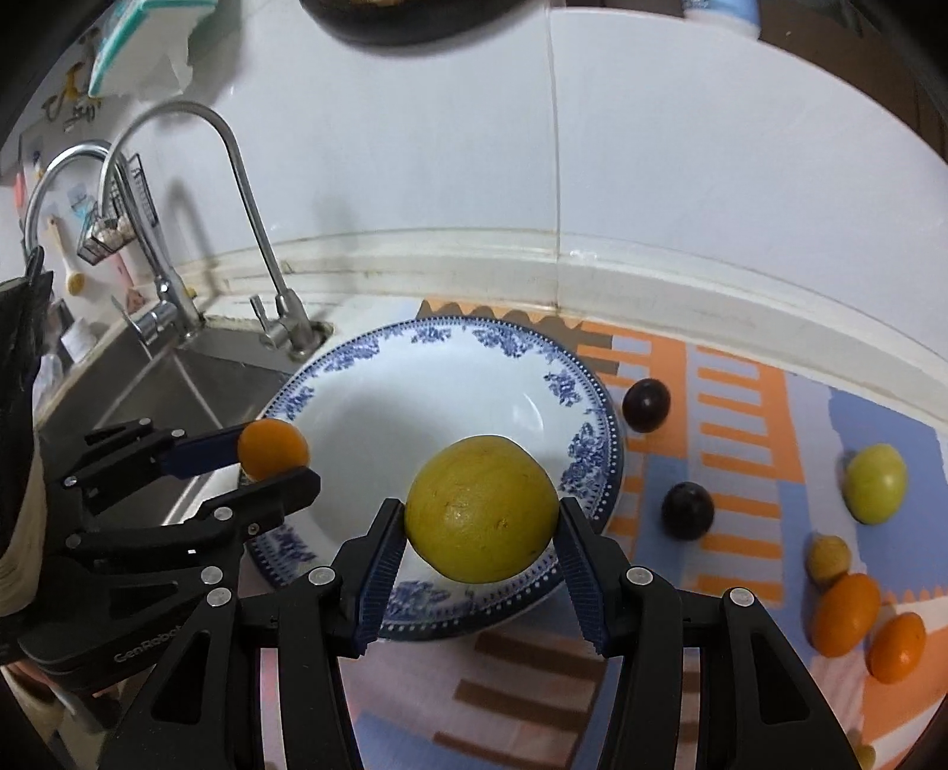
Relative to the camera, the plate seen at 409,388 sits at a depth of 0.231 m.
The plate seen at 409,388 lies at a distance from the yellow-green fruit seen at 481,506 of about 0.147 m.
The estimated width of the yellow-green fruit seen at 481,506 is 0.045 m.
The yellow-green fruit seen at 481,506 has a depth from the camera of 0.097 m.
